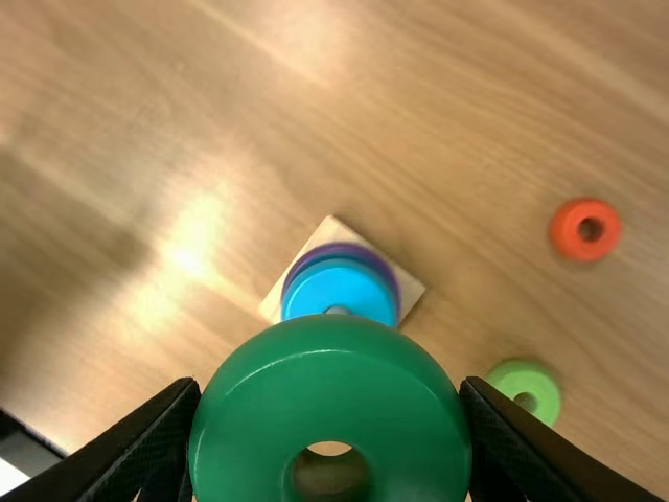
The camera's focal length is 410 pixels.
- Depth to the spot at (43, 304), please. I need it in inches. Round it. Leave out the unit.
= 12
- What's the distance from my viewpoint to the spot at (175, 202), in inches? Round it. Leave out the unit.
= 12
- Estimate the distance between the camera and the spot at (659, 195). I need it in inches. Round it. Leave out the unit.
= 11
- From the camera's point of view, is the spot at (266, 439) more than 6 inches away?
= no
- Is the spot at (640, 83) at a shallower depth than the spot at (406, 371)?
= no
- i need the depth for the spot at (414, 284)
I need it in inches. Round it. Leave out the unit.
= 11
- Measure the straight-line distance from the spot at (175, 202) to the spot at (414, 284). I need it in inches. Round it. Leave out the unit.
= 7
